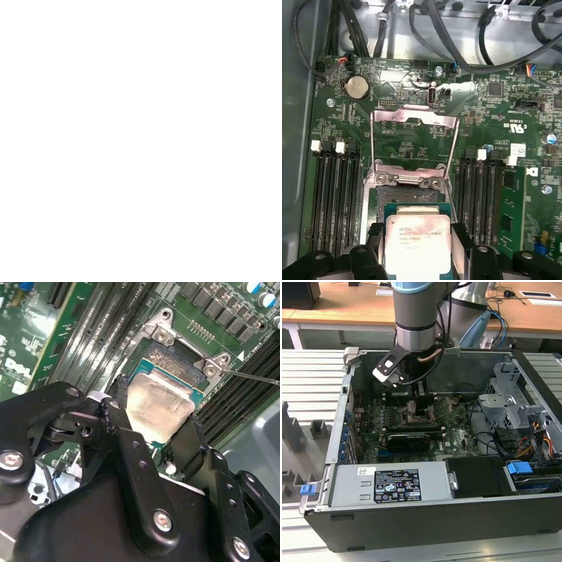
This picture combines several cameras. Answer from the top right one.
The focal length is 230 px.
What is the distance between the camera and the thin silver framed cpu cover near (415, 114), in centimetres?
20.3

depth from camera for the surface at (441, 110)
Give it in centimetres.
20.8

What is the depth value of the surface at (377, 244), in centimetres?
11.8

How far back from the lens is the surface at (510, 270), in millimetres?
104

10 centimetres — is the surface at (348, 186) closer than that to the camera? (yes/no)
No

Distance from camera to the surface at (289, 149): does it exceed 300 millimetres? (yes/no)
No

